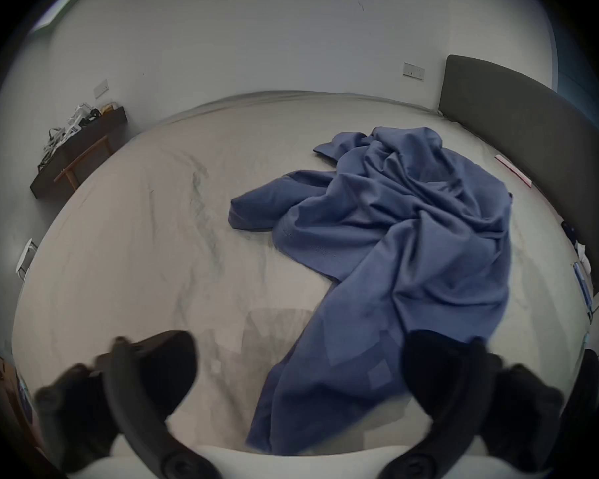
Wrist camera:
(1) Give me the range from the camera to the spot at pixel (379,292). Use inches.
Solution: 5.0
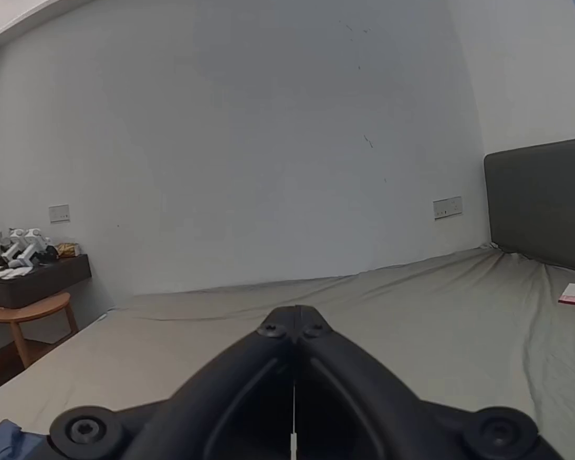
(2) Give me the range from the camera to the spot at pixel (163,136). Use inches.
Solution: 54.6
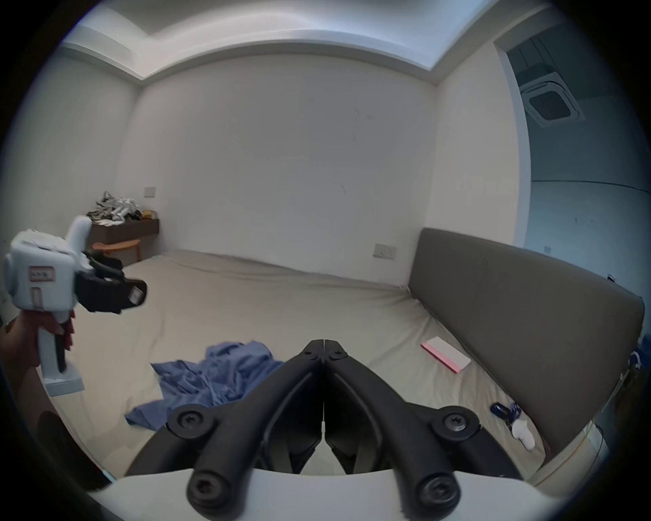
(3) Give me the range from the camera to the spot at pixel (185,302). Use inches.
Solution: 27.7
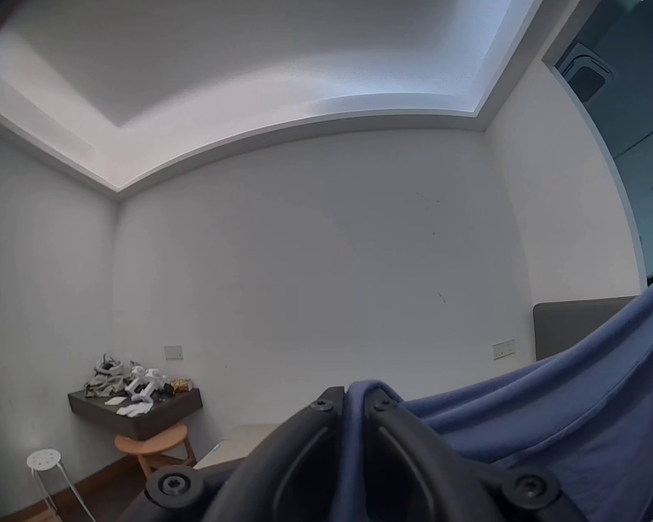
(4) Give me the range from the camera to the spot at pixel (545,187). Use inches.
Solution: 38.0
